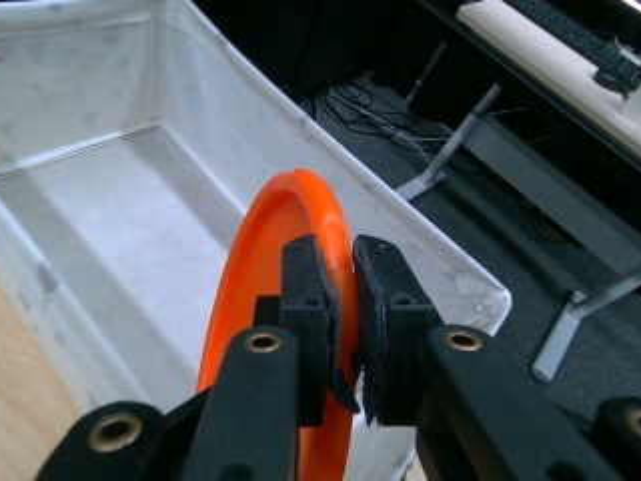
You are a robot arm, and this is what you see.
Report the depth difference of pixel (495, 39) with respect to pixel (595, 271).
-878 millimeters

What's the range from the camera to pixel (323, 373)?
80 millimeters

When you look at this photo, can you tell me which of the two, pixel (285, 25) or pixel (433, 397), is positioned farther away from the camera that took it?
Pixel (285, 25)

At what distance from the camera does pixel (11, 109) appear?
438 millimeters

